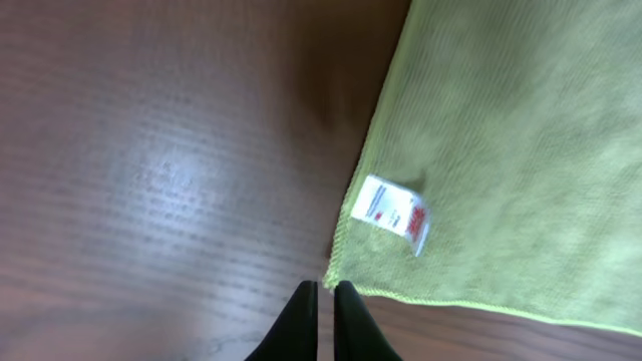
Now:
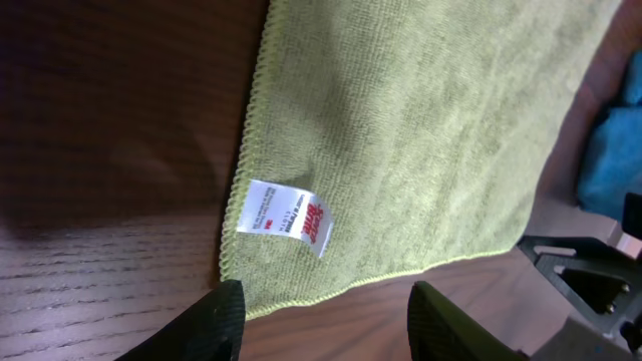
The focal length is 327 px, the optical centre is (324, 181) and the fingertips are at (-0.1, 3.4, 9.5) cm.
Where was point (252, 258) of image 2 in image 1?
[361, 242]
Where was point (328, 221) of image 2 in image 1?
[426, 223]
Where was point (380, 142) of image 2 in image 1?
[497, 164]
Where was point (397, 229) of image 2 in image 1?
[519, 261]
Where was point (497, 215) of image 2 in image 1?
out of view
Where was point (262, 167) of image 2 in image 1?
[377, 168]
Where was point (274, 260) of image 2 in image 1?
[380, 251]
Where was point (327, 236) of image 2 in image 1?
[423, 236]
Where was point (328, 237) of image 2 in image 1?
[425, 238]
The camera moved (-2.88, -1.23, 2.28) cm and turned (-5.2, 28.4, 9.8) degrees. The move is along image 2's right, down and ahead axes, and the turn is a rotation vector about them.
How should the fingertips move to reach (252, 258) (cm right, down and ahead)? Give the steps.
Match in image 1: (361, 242)
Lens distortion: small
With the camera's turn undone = (361, 242) rotated by (5.2, -28.4, -9.8) degrees = (202, 221)
Disparity in x = 202 − 252 = -50 px
Pixels from centre = 202 − 324 = -122 px
Depth = (focal length × move right − pixels from centre × move ahead) ÷ disparity = (327 × (-2.88) − (-122) × 2.28) ÷ (-50) = (-941.76 − (-278.16)) ÷ (-50) = -663.6 ÷ (-50) = 13.3 cm
Right of the camera = (x − centre x) × depth ÷ focal length = (252 − 324) × 13.3 ÷ 327 = -2.9 cm
Down from the camera = (y − centre y) × depth ÷ focal length = (258 − 181) × 13.3 ÷ 327 = 3.1 cm
Offset = (right, down, depth) − fingertips = (-2.9, 3.1, 13.3) − (-0.1, 3.4, 9.5) = (-2.8, -0.3, 3.8) cm
Between the fingers? no
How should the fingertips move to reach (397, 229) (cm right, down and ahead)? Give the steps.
Match in image 1: (519, 261)
Lens distortion: small
With the camera's turn undone = (519, 261) rotated by (5.2, -28.4, -9.8) degrees = (343, 204)
Disparity in x = 343 − 397 = -54 px
Pixels from centre = 343 − 324 = 19 px
Depth = (focal length × move right − pixels from centre × move ahead) ÷ disparity = (327 × (-2.88) − 19 × 2.28) ÷ (-54) = (-941.76 − 43.32) ÷ (-54) = -985.08 ÷ (-54) = 18.2 cm
Right of the camera = (x − centre x) × depth ÷ focal length = (397 − 324) × 18.2 ÷ 327 = 4.1 cm
Down from the camera = (y − centre y) × depth ÷ focal length = (229 − 181) × 18.2 ÷ 327 = 2.7 cm
Offset = (right, down, depth) − fingertips = (4.1, 2.7, 18.2) − (-0.1, 3.4, 9.5) = (4.2, -0.7, 8.7) cm
Between the fingers? no
